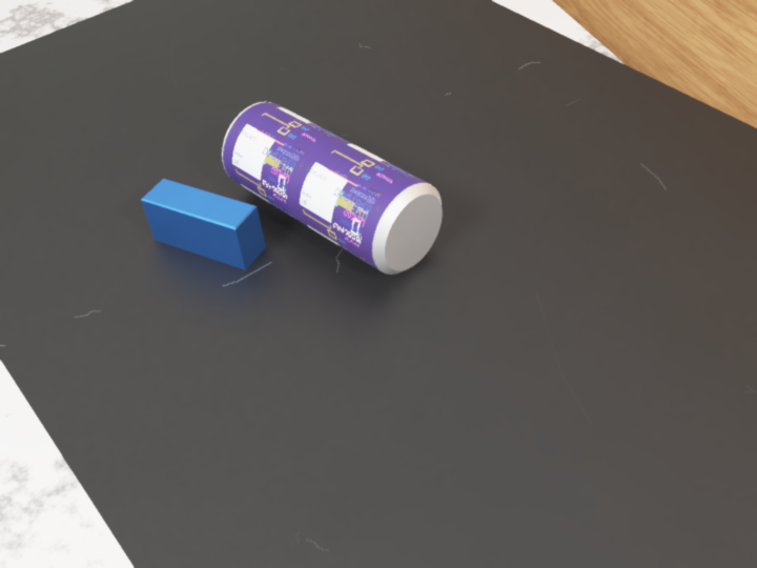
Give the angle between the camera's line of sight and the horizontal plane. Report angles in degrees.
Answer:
44
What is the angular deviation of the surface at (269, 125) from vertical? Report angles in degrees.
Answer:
80
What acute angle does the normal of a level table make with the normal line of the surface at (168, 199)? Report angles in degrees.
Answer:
0
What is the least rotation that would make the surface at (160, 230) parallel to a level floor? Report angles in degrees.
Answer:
90
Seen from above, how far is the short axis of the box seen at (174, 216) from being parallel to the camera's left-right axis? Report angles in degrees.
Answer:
57
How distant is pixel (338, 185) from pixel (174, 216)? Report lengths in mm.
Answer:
98
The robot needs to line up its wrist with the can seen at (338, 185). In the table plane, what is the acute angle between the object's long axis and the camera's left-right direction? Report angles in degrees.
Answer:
44
